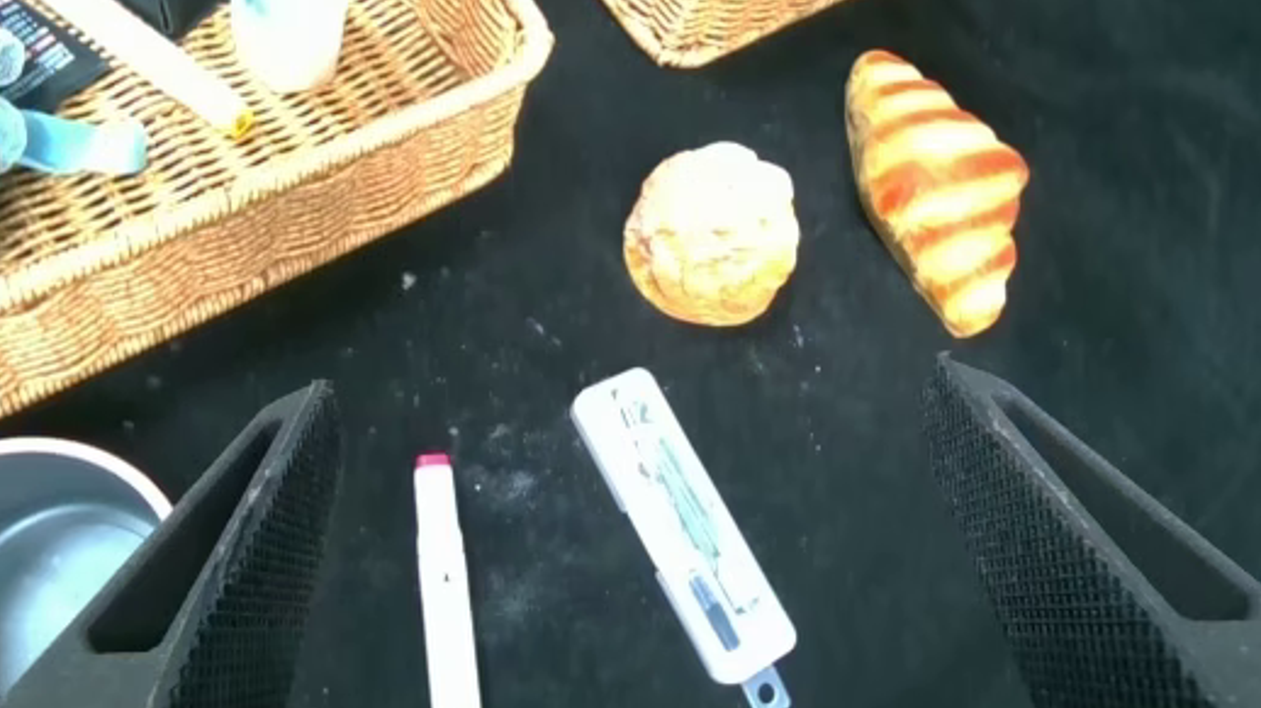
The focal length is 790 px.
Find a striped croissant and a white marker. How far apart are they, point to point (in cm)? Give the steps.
Striped croissant: pixel (940, 178), depth ≈ 36.5 cm
White marker: pixel (444, 570), depth ≈ 27.5 cm
Difference across the image ≈ 27.3 cm
Depth difference = 36.5 - 27.5 = 9.0 cm
Total distance = √(difference across the image² + depth difference²) = √(27.3² + 9.0²) = 28.7 cm
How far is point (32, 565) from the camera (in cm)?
25.3
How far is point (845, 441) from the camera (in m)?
0.351
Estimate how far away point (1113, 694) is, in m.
0.080
